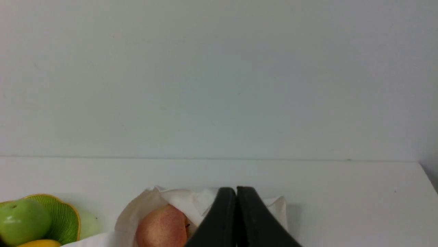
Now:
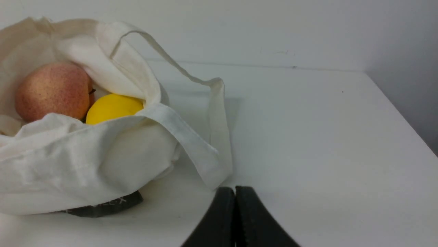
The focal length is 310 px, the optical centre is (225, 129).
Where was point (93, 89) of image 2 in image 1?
[188, 224]
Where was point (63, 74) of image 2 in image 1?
[169, 223]
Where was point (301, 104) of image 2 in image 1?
[355, 211]
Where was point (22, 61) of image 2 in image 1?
[140, 212]
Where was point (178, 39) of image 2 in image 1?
[244, 143]
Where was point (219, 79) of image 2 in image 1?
[282, 196]
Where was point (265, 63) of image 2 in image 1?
[321, 156]
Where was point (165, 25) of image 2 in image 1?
[234, 135]
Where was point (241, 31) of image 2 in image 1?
[299, 135]
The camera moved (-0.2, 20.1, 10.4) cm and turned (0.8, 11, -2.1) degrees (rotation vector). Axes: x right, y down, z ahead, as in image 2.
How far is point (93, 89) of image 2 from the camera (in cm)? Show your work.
Match in image 1: (188, 224)
Lens distortion: small
With the camera's turn undone = (188, 224) rotated by (-0.8, -11, 2.1) degrees = (121, 230)
Disparity in y = 230 - 89 = 141 px
Pixels from centre = 230 - 129 = 101 px
Depth = (focal length * move down - pixels from centre * move ahead) / disparity = (310 * 20.1 - 101 * 10.4) / 141 = (6231 - 1050.4) / 141 = 5180.6 / 141 = 36.7 cm
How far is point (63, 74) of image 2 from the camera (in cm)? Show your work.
Match in image 1: (169, 223)
Lens distortion: small
With the camera's turn undone = (169, 223) rotated by (-0.8, -11, 2.1) degrees = (100, 230)
Disparity in y = 230 - 74 = 156 px
Pixels from centre = 230 - 129 = 101 px
Depth = (focal length * move down - pixels from centre * move ahead) / disparity = (310 * 20.1 - 101 * 10.4) / 156 = (6231 - 1050.4) / 156 = 5180.6 / 156 = 33.2 cm
